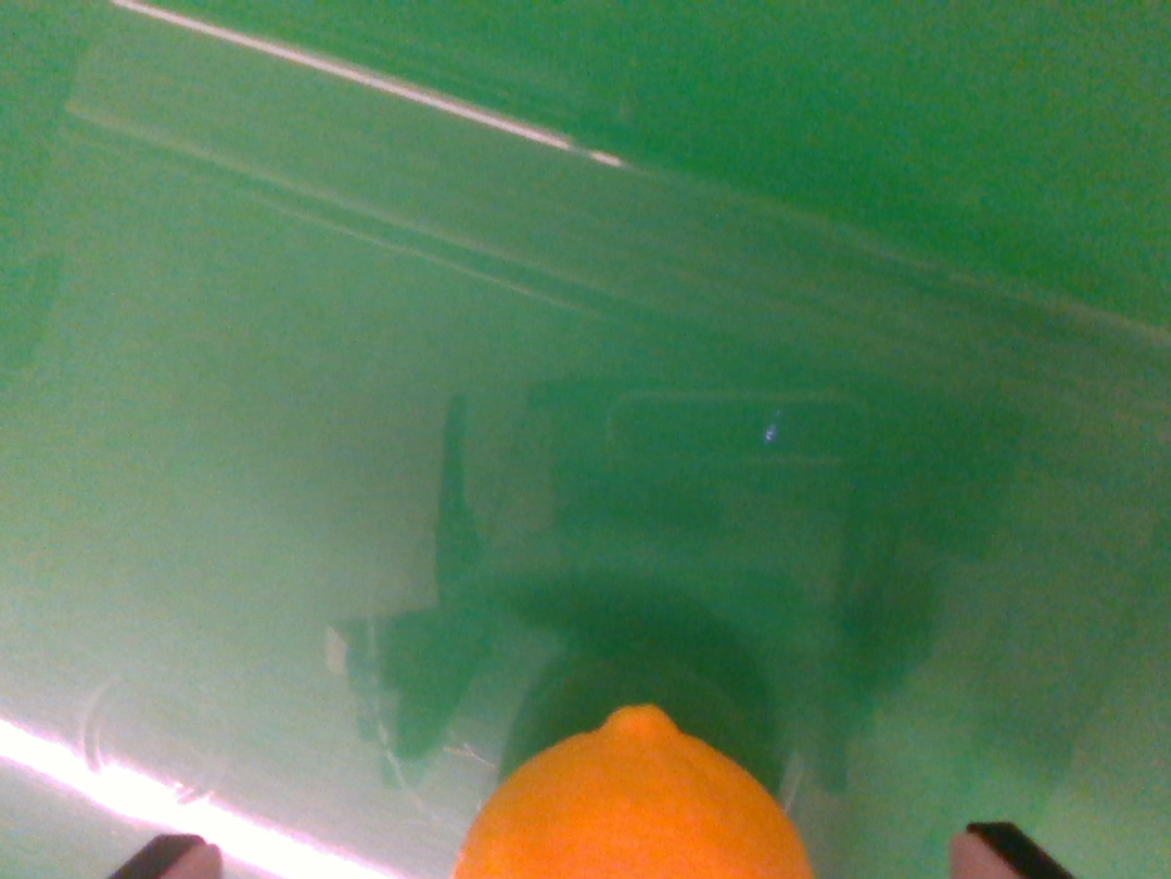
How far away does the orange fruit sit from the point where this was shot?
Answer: 146 mm
